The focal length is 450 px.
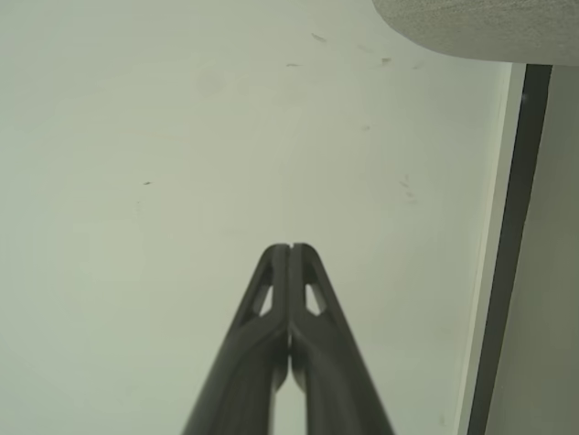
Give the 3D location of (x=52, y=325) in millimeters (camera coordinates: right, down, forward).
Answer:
(-375, 171, 697)

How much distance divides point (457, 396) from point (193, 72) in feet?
2.496

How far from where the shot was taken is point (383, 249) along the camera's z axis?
71.2 centimetres

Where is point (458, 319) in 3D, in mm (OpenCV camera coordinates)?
(307, 184, 779)

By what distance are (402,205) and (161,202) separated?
1.195ft

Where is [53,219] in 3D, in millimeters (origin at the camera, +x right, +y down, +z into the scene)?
(-335, 3, 636)

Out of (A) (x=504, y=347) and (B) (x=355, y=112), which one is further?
(A) (x=504, y=347)

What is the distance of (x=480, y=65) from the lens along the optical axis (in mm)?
618

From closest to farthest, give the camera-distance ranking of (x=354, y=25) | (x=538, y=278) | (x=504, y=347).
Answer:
1. (x=354, y=25)
2. (x=538, y=278)
3. (x=504, y=347)

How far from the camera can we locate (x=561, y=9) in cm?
21.1

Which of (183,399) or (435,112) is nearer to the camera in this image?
(435,112)

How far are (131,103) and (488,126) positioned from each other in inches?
19.96

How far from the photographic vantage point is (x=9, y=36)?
54.8 centimetres

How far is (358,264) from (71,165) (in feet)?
1.465

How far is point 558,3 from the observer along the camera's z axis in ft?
0.683

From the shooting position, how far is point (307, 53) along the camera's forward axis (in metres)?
0.593

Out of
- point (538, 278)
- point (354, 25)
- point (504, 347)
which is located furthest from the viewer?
point (504, 347)

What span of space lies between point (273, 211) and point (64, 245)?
0.309 m

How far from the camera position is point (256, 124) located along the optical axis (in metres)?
0.620

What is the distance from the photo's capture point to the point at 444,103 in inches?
24.96

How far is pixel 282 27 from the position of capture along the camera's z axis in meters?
0.578

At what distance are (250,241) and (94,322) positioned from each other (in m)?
0.284

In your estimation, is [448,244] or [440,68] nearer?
[440,68]
